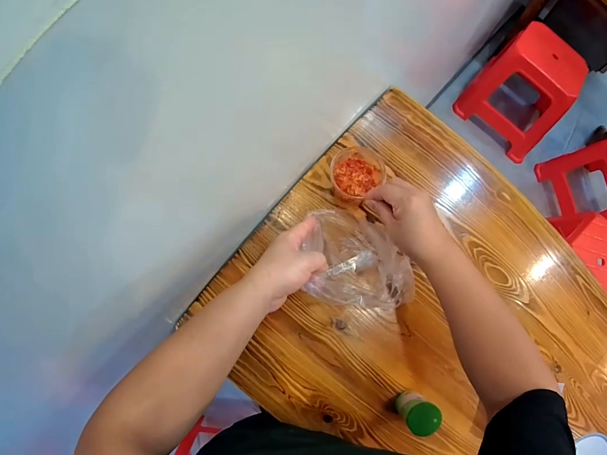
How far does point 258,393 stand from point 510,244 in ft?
1.608

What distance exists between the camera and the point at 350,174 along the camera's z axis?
1.775ft

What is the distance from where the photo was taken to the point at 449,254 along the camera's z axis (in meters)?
0.383

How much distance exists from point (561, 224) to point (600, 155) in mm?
336

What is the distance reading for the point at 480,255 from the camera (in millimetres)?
533

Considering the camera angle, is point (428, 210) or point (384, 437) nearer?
point (428, 210)

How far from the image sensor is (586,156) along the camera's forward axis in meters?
1.082

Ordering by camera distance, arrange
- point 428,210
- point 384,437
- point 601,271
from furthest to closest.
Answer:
point 601,271 → point 384,437 → point 428,210

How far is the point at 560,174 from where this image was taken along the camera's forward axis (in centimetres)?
119.5

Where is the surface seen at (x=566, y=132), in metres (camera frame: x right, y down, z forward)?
(1.339, -0.530, 1.397)

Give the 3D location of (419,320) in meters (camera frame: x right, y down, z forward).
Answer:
(0.182, 0.145, 0.516)

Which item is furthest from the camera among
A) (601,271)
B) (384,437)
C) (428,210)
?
(601,271)

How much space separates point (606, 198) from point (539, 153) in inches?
16.89

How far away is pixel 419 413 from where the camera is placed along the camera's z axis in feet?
1.354

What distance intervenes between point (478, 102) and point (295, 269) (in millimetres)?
1297

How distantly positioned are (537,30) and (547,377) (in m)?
1.319

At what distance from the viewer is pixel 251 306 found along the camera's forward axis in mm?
353

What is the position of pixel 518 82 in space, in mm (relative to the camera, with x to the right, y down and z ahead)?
(1035, -743, 1393)

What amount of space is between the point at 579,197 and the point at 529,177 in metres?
0.324

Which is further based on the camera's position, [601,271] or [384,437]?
[601,271]

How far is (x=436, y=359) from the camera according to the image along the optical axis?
0.500 metres

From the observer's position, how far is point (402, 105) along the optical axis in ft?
1.940
